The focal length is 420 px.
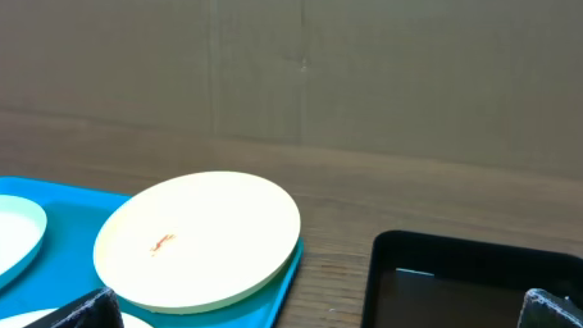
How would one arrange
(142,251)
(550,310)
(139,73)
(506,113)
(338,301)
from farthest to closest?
(139,73) → (506,113) → (142,251) → (338,301) → (550,310)

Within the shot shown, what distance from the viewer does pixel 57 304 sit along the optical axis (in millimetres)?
352

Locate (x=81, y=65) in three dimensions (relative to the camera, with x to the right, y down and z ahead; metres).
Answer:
(-0.358, -0.168, 0.729)

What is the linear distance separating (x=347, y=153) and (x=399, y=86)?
4.94 inches

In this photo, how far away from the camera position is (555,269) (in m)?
0.343

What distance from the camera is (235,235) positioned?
420 millimetres

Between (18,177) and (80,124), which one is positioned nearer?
(18,177)

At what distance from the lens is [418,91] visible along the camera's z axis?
0.583m

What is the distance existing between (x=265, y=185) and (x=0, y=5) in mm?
614

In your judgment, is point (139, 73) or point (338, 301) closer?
point (338, 301)

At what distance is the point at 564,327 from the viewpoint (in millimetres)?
75

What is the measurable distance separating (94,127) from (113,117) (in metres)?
0.039

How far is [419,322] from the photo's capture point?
1.074 ft

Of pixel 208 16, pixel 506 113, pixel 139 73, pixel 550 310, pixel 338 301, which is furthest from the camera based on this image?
pixel 139 73

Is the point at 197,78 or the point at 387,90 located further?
the point at 197,78

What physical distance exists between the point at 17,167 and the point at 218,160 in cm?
26.9

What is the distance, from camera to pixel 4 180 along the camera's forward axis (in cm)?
51.6

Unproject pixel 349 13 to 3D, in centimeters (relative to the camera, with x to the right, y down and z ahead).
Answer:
(8.1, -20.9, 56.9)

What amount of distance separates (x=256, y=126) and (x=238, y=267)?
0.336m

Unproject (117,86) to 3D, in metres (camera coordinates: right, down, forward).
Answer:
(-0.295, -0.132, 0.724)

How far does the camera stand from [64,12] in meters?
0.697

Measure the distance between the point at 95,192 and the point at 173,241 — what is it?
143mm

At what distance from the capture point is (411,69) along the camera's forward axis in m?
0.573
